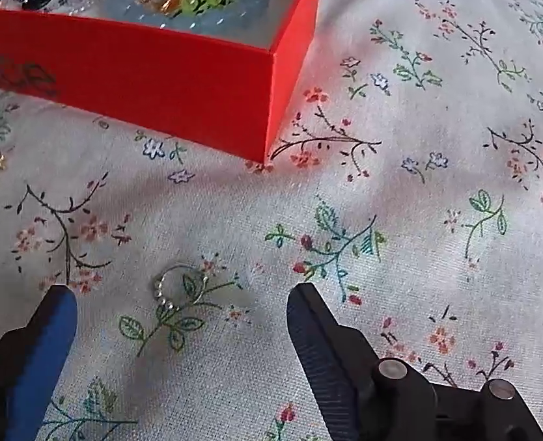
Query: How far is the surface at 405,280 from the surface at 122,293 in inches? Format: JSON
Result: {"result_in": 4.0}
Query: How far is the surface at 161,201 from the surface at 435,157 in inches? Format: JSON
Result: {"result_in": 4.7}
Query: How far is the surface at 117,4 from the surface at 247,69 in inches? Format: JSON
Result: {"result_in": 3.1}
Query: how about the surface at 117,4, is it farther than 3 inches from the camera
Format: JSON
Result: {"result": true}
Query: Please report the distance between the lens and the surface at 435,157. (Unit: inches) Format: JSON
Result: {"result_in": 6.6}
